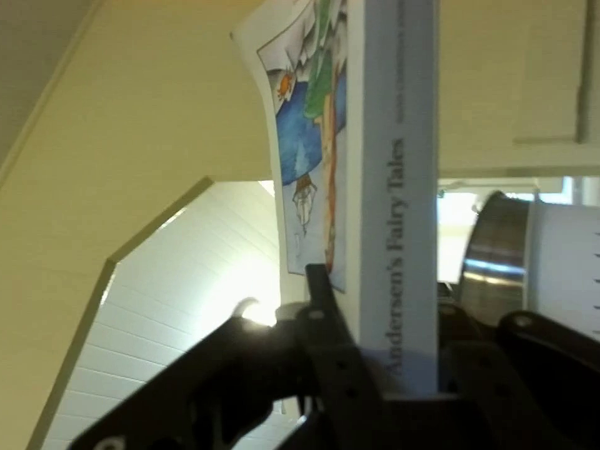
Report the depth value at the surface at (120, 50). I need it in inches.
That's 50.7 in.

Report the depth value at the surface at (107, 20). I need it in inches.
That's 55.6 in.

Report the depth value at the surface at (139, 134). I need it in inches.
That's 41.9 in.

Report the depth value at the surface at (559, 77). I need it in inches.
That's 26.4 in.

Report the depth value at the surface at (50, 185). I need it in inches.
That's 44.8 in.

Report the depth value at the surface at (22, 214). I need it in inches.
That's 44.7 in.

